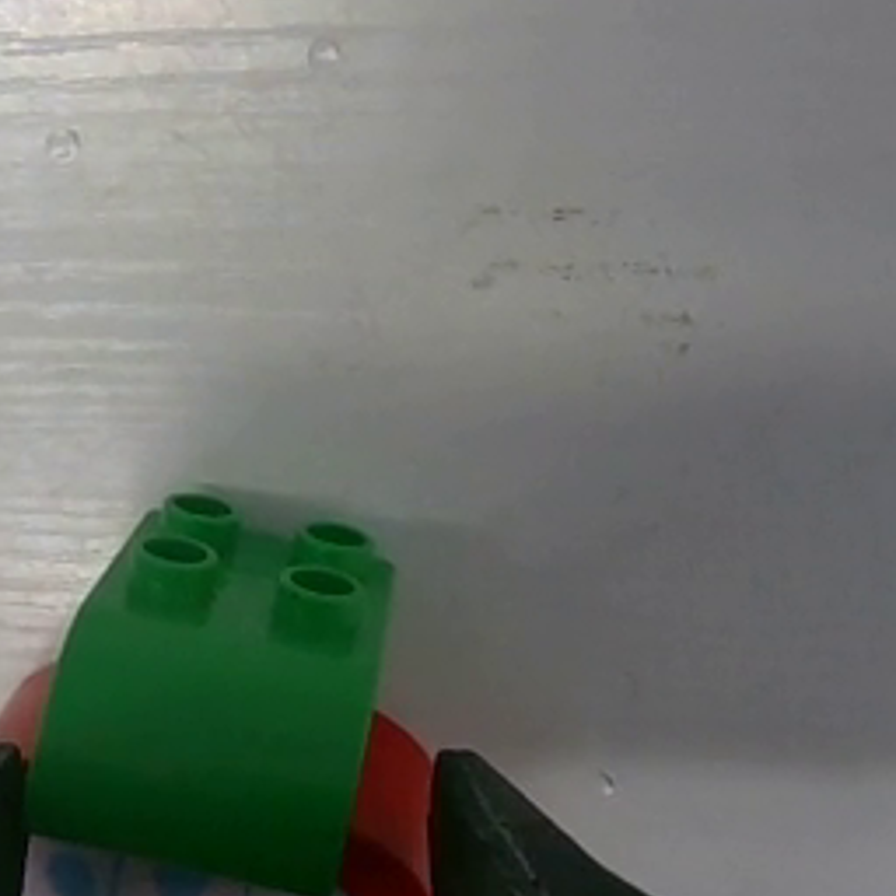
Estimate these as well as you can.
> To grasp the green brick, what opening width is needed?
3.0 cm
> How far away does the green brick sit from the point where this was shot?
13.1 cm
